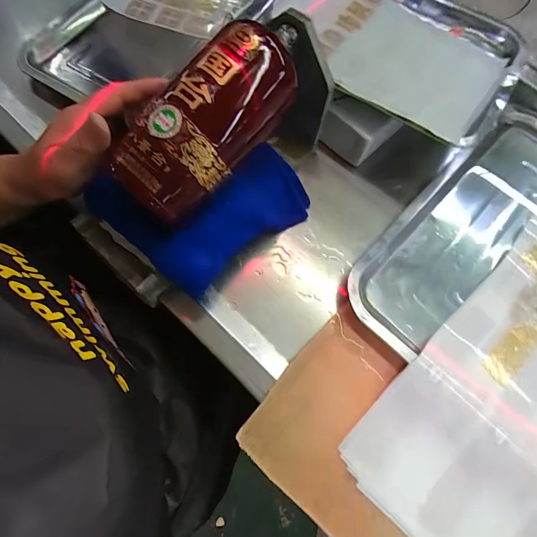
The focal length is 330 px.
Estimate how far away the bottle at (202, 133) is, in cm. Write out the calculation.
Edges: (281, 39), (130, 195)
Physical size ≈ 17.5 cm
Apparent size = √((281 − 130)² + (195 − 39)²) = 217 px
Depth = focal length × physical size ÷ apparent size = 330 × 17.5 ÷ 217 = 26.6 cm
